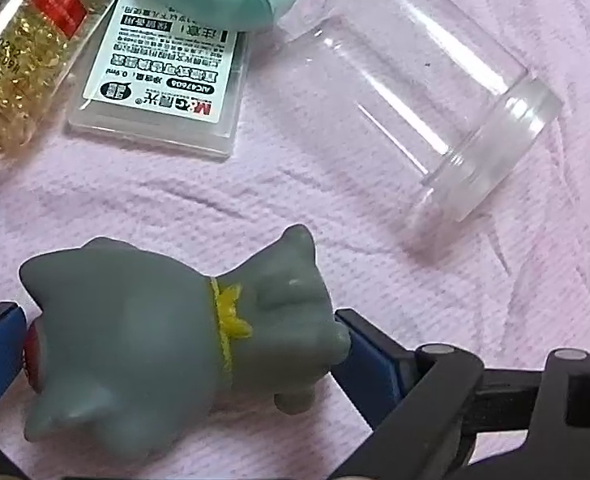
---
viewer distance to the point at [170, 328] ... 11 cm
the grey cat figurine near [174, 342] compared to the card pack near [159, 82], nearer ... the grey cat figurine
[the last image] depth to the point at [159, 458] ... 15 cm
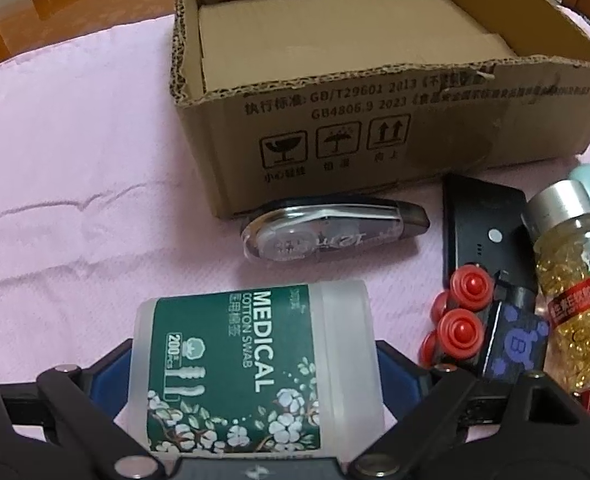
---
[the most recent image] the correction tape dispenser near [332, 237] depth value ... 17 cm
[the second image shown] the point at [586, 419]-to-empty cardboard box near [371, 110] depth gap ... 10 cm
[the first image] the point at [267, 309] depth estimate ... 12 cm
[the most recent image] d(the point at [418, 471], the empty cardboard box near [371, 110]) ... 14 cm
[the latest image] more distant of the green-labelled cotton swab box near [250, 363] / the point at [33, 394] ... the green-labelled cotton swab box near [250, 363]
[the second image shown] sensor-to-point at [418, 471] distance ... 6 cm
